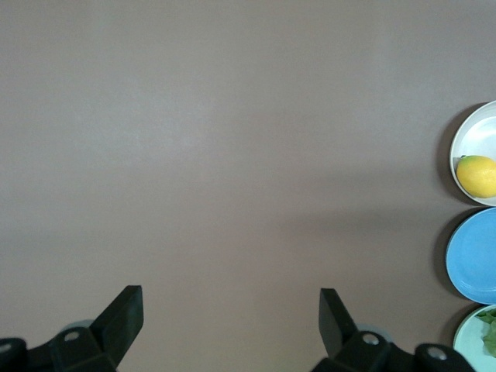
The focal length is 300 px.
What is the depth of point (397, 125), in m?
0.565
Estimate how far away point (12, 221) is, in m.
0.592
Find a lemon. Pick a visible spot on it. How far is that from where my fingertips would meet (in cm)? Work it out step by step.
Where the fingertips would meet: at (231, 302), depth ≈ 16.4 cm
Lemon: at (476, 170), depth ≈ 53.6 cm
Ahead = object depth - fingertip depth = 53.6 - 16.4 = 37.2 cm
Right of the fingertips ≈ 41.7 cm
Down from the fingertips ≈ -9.6 cm
Distance = √(ahead² + right² + down²) = √(37.2² + 41.7² + (-9.6)²) = 56.7 cm
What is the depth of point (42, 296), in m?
0.610
